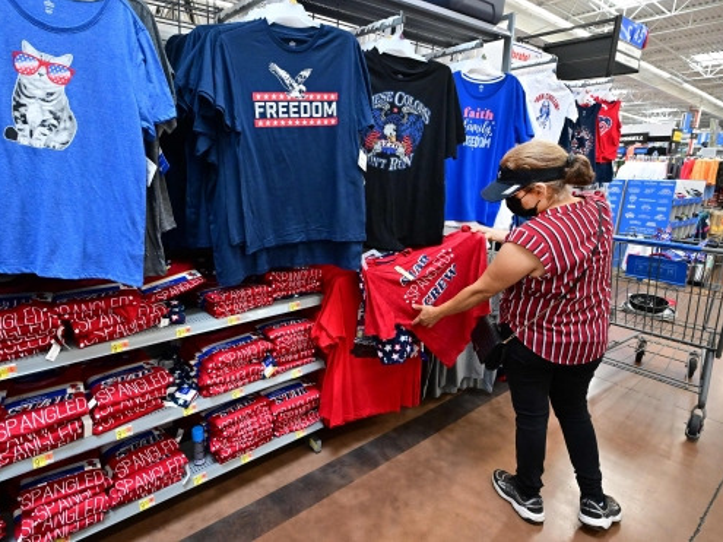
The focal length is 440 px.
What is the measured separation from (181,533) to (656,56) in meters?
19.9

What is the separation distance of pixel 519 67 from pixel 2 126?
347cm

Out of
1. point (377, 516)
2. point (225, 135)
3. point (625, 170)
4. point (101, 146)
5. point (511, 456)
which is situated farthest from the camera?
point (625, 170)

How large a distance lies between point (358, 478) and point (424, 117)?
2.08 metres

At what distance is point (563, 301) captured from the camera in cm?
190

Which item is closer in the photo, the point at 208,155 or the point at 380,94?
the point at 208,155

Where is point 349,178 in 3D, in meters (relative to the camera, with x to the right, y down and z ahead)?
(-0.06, -0.46, 2.17)

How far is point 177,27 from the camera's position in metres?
2.26

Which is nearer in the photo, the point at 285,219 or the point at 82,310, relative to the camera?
the point at 82,310

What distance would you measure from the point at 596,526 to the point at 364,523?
3.86ft

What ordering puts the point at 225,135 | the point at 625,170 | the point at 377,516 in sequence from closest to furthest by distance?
the point at 225,135, the point at 377,516, the point at 625,170

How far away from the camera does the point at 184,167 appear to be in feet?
6.83

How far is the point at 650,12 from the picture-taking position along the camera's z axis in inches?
461

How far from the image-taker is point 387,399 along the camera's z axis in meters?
2.88

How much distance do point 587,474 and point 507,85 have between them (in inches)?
92.3

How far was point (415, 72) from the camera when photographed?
2.36 meters

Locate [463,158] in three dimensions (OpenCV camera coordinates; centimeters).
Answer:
(67, -74, 286)

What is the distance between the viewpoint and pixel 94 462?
2033 millimetres

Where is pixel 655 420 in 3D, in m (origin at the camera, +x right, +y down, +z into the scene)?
(2.21, 1.12, 3.22)

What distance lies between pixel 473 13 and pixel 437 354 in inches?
83.6

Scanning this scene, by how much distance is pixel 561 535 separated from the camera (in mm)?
2171

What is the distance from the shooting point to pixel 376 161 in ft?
7.86

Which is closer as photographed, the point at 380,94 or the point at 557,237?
the point at 557,237
